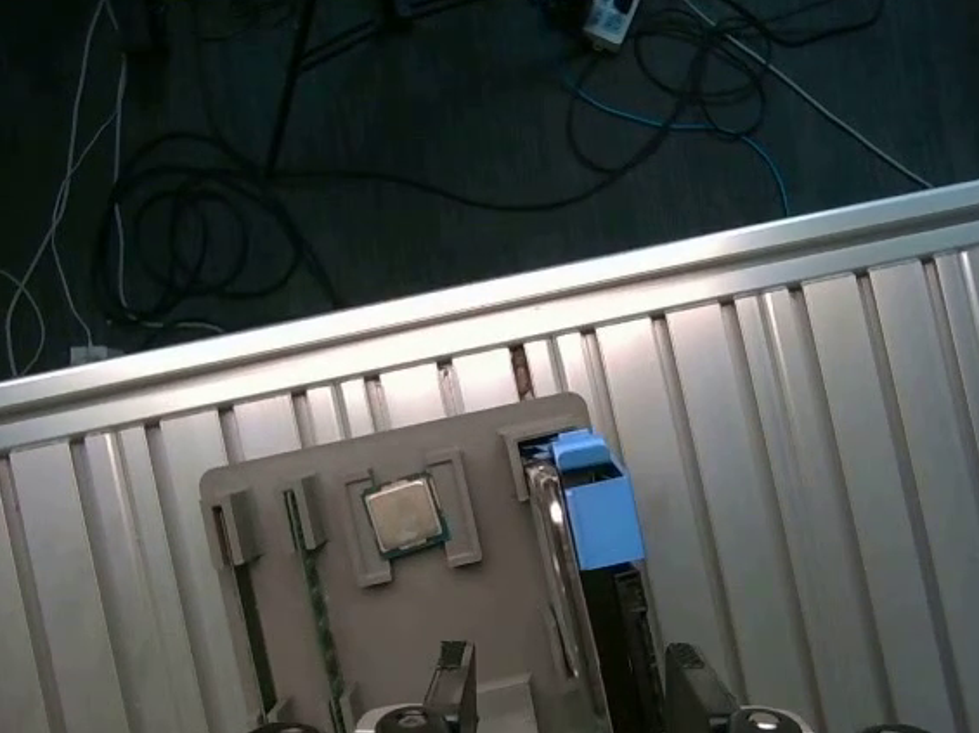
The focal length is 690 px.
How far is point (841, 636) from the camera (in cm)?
37.6
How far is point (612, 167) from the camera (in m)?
1.23
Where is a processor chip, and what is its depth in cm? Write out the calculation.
Position in the image: (406, 517)
Edges: (394, 481), (415, 548)
Span in the image = sqrt((415 - 394)^2 + (548 - 481)^2) = 70 px
Physical span ≈ 3.5 cm
Distance from the camera = focal length * physical span / span in the image = 690 * 3.5 / 70 = 34.5 cm
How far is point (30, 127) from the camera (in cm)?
118.2
